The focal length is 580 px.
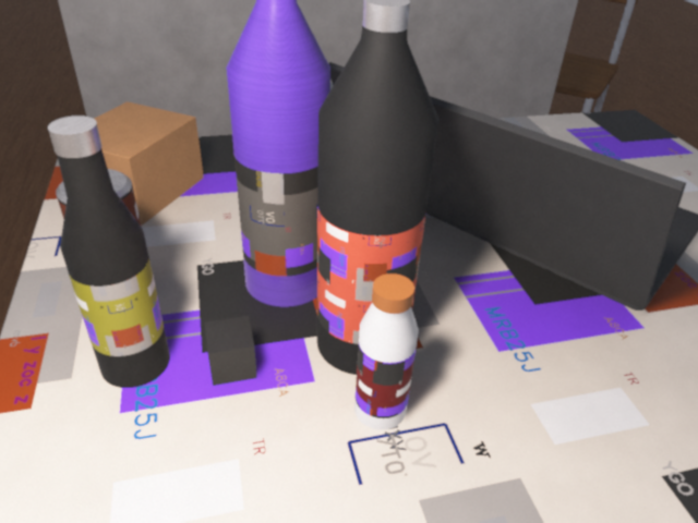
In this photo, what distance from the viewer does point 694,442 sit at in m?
0.483

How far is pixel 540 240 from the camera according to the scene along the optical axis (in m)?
0.622

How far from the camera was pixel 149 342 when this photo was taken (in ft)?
1.617

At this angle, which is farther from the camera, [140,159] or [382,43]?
[140,159]

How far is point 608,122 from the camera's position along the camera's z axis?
1.020 m

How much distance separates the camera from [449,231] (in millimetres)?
723

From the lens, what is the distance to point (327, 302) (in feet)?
1.630

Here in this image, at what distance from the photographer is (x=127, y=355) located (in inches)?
19.12

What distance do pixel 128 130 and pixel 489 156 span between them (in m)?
0.437

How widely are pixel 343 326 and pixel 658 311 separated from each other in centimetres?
35.7

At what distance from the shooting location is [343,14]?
1124 mm

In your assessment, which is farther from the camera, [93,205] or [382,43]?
[93,205]

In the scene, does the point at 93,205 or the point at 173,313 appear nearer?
the point at 93,205

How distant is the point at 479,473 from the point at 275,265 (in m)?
0.265

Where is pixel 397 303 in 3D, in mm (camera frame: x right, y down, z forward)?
(34, 30, 408)

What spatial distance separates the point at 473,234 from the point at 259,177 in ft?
1.023

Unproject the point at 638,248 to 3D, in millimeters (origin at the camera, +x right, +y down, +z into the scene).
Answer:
(262, -11, 520)

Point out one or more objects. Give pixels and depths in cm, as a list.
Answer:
- block (230, 350): 49.3 cm
- laptop (557, 204): 54.3 cm
- bottle (386, 353): 42.8 cm
